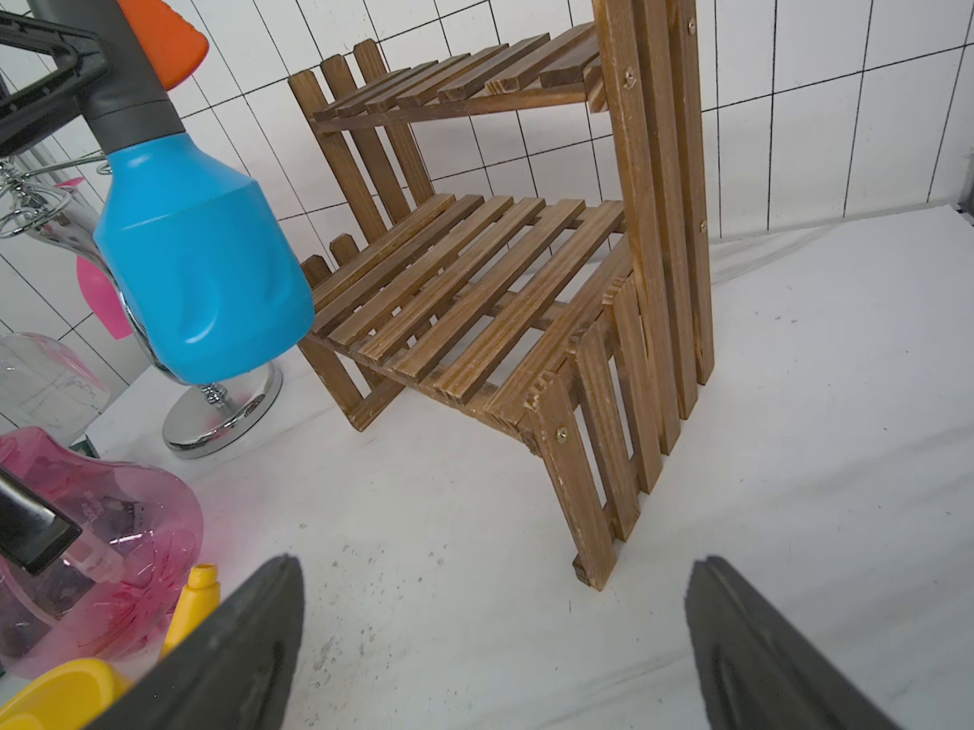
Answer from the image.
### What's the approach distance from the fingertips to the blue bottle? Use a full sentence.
In the gripper's forward direction, the gap from the tips to the blue bottle measures 7.4 inches.

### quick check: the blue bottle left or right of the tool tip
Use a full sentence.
For alignment with the blue bottle, the direction of travel is left.

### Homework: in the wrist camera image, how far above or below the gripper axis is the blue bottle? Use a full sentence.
The up/down move of the end effector in its own frame that lines it up with the blue bottle is 0.3 inches up.

